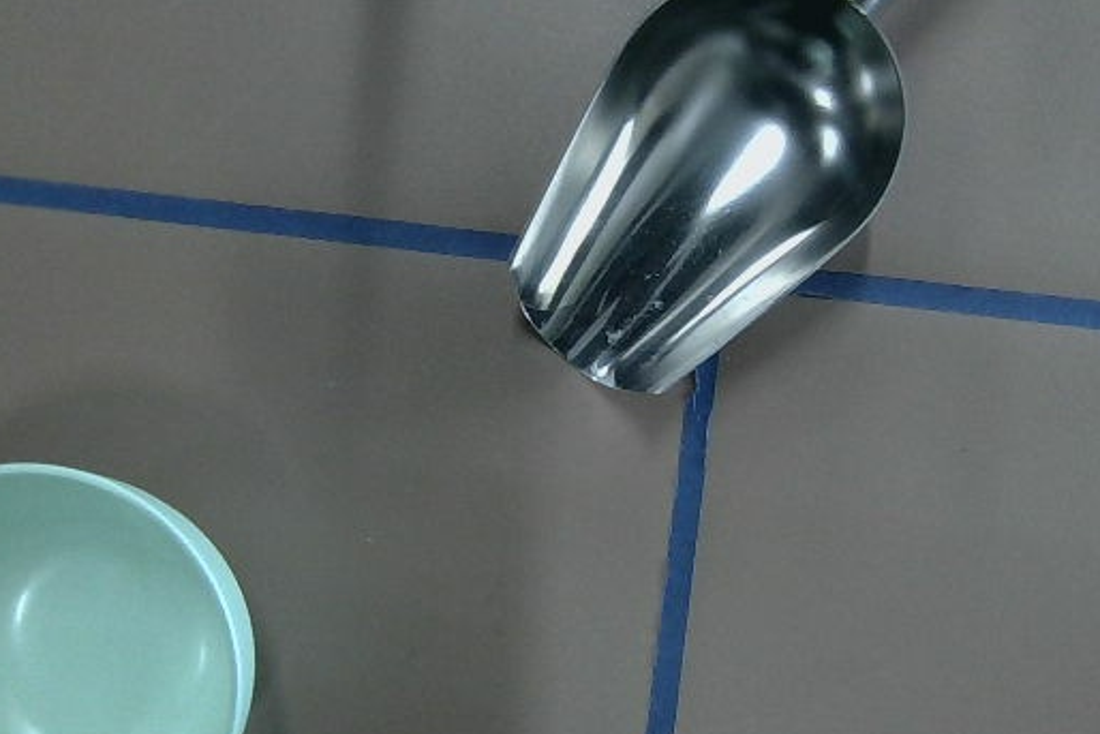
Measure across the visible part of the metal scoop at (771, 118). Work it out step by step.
Real size ≈ 9.6 cm
Opposite edges: (627, 39), (888, 182)
Size in pixels = √((888 − 627)² + (182 − 39)²) = 298 px
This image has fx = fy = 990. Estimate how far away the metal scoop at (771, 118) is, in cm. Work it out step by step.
Distance = focal length × real size ÷ size in pixels = 990 × 9.6 ÷ 298 = 31.9 cm
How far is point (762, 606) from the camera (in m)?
0.35
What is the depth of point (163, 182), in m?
0.36
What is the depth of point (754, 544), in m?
0.35
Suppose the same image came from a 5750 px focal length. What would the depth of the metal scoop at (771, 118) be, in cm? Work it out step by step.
Distance = focal length × real size ÷ size in pixels = 5750 × 9.6 ÷ 298 = 185.2 cm
